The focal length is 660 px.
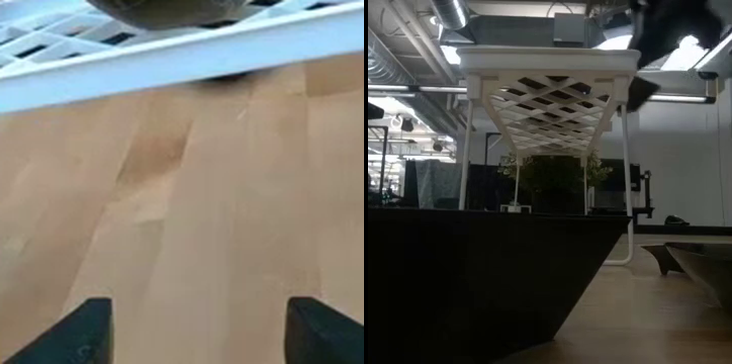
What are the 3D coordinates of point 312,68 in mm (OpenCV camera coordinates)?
(115, -101, 605)

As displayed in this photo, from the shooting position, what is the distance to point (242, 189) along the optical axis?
435 millimetres

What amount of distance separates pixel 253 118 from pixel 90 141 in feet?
0.46

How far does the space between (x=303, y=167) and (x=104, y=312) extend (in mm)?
360

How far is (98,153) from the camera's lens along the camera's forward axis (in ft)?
1.77

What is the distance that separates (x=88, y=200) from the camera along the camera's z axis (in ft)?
1.54

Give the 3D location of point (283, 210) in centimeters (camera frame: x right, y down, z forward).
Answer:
(6.1, 1.8, 40.4)

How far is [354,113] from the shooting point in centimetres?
50.2

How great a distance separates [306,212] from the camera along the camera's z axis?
1.301 feet

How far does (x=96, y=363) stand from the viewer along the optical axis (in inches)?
3.26

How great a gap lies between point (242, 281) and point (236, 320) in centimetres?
3.2

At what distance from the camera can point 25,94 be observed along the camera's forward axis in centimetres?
23.1

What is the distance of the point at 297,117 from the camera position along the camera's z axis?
0.52 meters

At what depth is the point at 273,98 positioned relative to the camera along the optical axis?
561mm

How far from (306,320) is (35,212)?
1.300ft

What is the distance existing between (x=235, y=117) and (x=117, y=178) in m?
0.12

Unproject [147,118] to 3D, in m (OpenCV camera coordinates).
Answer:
(-0.032, -0.055, 0.586)
